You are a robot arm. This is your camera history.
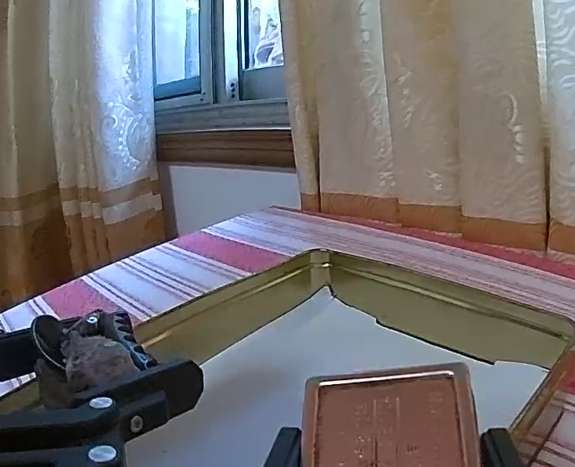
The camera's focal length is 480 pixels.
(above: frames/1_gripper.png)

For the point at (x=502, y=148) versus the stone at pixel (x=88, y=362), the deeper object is the point at (x=502, y=148).
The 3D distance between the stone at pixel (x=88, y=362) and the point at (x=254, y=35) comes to 34.3in.
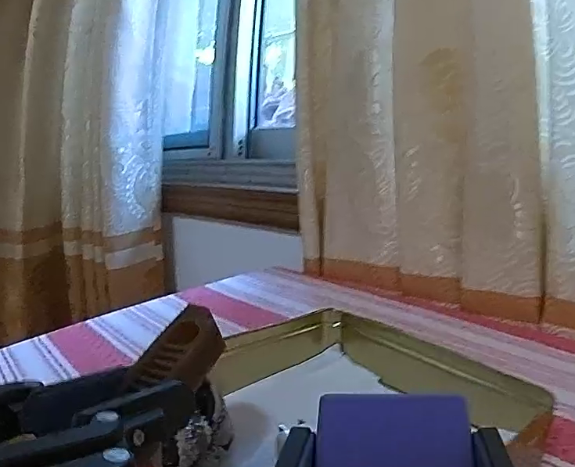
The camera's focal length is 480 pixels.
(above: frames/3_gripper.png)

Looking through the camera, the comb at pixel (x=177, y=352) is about 7.4in away.
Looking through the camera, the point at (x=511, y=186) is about 17.4in away.
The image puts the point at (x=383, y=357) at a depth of 13.1in.
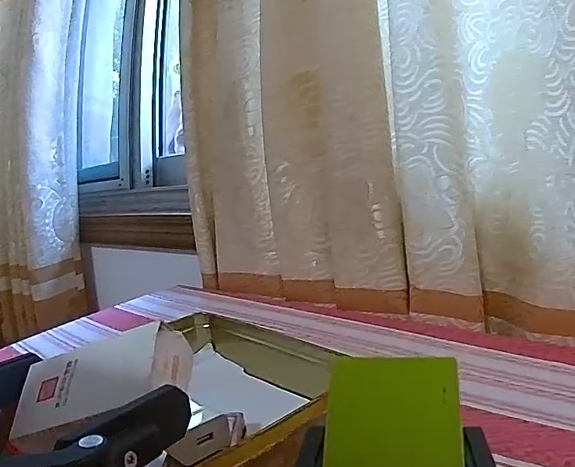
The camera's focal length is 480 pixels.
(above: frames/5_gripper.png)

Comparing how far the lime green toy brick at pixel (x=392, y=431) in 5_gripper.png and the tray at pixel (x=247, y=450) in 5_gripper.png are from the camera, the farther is the tray.
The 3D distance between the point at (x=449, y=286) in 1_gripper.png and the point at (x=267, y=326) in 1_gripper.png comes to 5.0in.
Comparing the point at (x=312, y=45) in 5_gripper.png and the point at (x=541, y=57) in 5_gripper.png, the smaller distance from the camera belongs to the point at (x=541, y=57) in 5_gripper.png.
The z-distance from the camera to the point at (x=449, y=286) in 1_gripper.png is 10.8in.
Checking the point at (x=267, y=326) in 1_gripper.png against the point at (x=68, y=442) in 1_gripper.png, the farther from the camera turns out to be the point at (x=267, y=326) in 1_gripper.png.
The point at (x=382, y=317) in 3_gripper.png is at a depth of 19.5in.
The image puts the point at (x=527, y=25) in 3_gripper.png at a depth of 15.9in.
